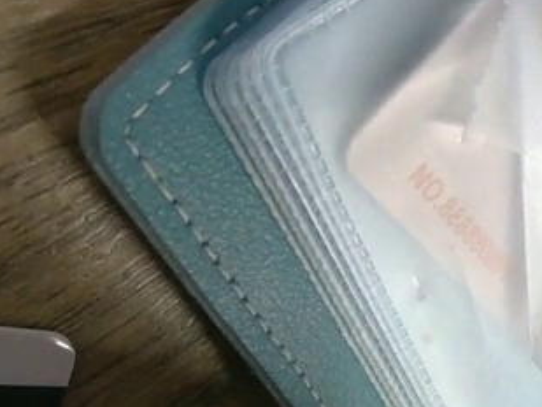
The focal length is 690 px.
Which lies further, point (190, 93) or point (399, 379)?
point (399, 379)

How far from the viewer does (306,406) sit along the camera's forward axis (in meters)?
0.084

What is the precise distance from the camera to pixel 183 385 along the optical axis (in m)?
0.082

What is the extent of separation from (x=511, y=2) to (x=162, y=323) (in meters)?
0.051

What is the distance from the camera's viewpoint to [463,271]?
0.083 m

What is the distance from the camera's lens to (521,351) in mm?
94

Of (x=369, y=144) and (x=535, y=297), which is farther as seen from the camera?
(x=535, y=297)

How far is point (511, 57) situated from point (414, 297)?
29mm

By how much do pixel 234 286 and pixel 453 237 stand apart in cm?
2.7

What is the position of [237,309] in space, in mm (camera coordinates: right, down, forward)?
(-4, 12, 75)

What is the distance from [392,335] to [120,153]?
40 millimetres

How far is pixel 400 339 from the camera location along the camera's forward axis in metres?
0.083

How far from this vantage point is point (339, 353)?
0.273ft

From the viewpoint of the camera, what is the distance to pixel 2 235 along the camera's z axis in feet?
0.214

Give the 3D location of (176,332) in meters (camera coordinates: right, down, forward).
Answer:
(-0.011, 0.015, 0.080)

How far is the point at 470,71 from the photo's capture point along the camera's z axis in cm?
7.2

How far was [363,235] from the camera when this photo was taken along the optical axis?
74 millimetres

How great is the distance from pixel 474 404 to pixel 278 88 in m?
0.057

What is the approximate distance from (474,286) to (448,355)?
1.0 cm

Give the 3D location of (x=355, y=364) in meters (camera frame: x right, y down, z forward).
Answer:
(0.011, 0.020, 0.085)
